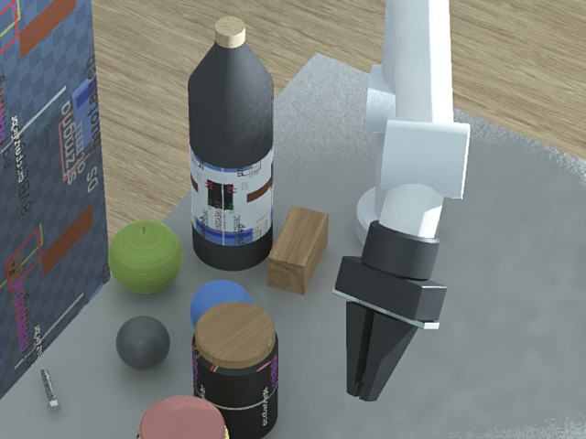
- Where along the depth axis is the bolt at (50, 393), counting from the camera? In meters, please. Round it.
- 2.3 metres
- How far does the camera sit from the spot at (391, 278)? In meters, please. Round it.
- 2.0 metres
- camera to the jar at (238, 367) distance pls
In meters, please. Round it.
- 2.1 metres
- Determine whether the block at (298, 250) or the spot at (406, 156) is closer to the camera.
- The spot at (406, 156)
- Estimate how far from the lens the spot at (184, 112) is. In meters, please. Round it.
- 3.8 metres
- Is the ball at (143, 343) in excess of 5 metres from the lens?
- No
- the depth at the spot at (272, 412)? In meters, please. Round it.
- 2.2 metres
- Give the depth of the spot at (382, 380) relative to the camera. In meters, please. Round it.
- 2.1 metres
